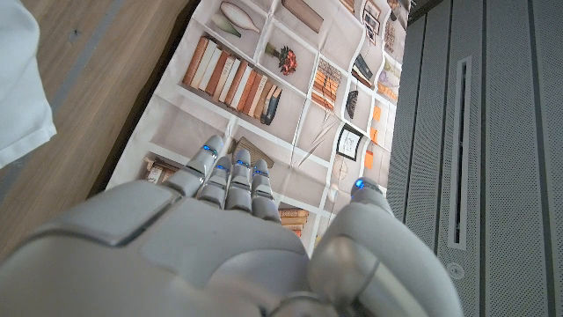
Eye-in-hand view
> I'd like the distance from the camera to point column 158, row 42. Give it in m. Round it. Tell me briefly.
In camera coordinates, point column 158, row 42 has a depth of 0.44 m.
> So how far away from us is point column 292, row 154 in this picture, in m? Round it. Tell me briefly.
Point column 292, row 154 is at a depth of 0.60 m.
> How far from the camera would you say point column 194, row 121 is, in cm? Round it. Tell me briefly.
Point column 194, row 121 is at a depth of 49 cm.
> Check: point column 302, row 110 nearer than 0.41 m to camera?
no
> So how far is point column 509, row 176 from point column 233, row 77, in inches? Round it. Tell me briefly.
The straight-line distance between point column 509, row 176 and point column 233, row 77 is 55 in.
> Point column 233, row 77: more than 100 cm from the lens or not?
no
